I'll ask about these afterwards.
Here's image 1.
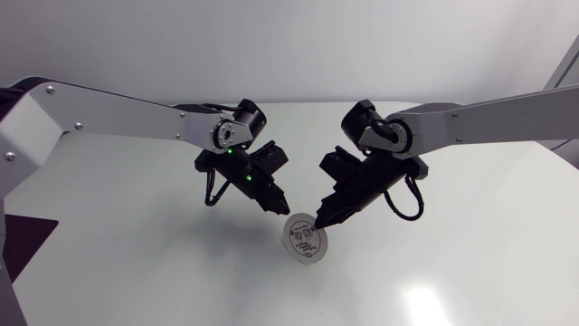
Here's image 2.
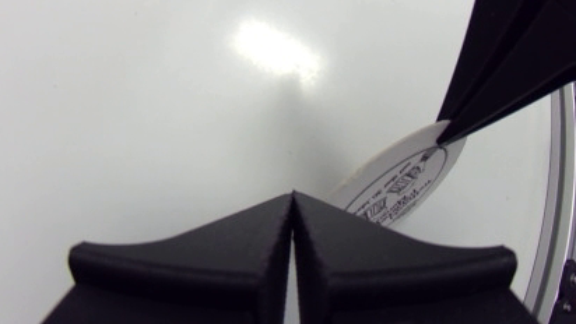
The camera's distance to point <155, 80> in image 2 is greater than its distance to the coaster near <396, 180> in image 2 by 4 centimeters.
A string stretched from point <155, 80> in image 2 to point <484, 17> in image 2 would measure 17 centimeters.
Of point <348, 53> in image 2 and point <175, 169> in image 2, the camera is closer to point <175, 169> in image 2.
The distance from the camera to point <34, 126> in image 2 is 14 centimeters.
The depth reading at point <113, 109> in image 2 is 16 centimeters.
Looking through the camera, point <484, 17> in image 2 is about 9 centimeters away.
